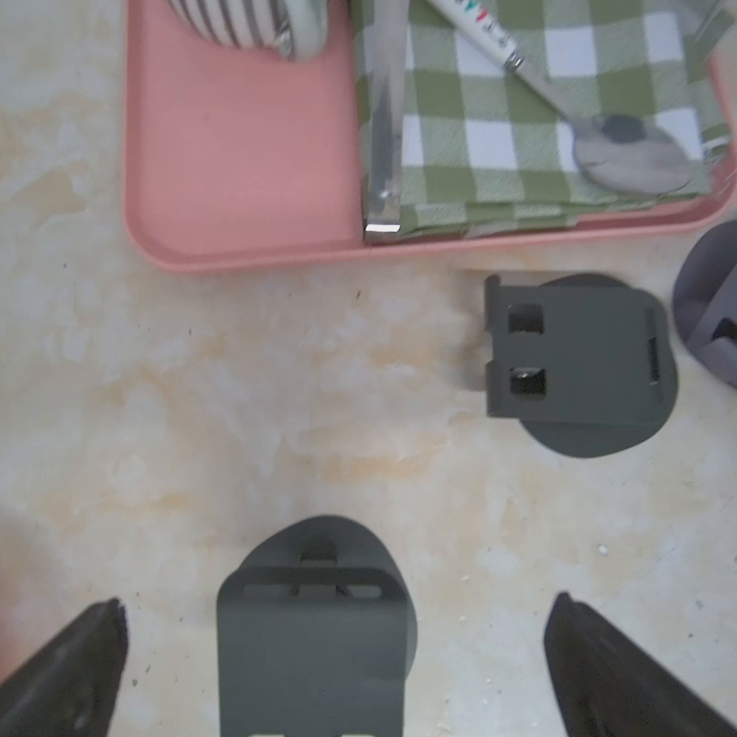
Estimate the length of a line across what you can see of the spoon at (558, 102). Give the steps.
Actual span ≈ 13.4 cm
Edge pixels: (446, 18), (674, 190)
Apparent span = √((674 − 446)² + (190 − 18)²) = 286 px
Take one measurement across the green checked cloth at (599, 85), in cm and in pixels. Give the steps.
Actual span ≈ 15.3 cm
Edge pixels: (406, 85), (710, 85)
Apparent span = 710 − 406 = 304 px
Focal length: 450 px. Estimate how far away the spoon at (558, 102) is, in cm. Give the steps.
Distance from the camera = focal length × actual span / apparent span = 450 × 13.4 / 286 = 21.1 cm
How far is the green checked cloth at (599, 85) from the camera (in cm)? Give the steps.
Distance from the camera = focal length × actual span / apparent span = 450 × 15.3 / 304 = 22.6 cm
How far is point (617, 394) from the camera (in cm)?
19.5
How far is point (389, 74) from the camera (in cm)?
21.0
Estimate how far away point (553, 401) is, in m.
0.196
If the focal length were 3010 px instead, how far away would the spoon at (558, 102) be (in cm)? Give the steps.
Distance from the camera = focal length × actual span / apparent span = 3010 × 13.4 / 286 = 141.0 cm
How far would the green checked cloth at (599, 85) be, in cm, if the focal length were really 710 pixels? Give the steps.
Distance from the camera = focal length × actual span / apparent span = 710 × 15.3 / 304 = 35.7 cm
